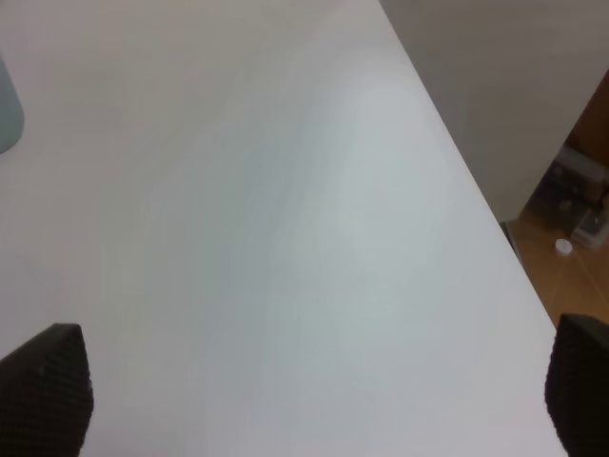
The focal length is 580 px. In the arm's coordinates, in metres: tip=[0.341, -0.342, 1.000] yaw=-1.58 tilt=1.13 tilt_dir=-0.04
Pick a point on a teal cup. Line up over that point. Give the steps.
Teal cup: pixel (8, 109)
Where the gripper would land: below the picture
Gap right in the picture ≈ -0.208 m
Gap up in the picture ≈ 0.312 m
Picture right, in the arm's axes = (cos(yaw), sin(yaw)) = (cos(-1.58), sin(-1.58)) = (-0.009, -1.000)
Picture up, in the arm's axes = (-sin(yaw), cos(yaw)) = (1.000, -0.009)
Move = gap right × picture right + gap up × picture up = -0.208 × (-0.009, -1.000) + 0.312 × (1.000, -0.009) = (0.314, 0.205) m
Goal = tip + move = (0.341, -0.342) + (0.314, 0.205) = (0.655, -0.137) m
Distance to move = √(0.314² + 0.205²) = 0.375 m
Lined up before moving (within 0.02 m)? 0.375 ≥ 0.02, so no
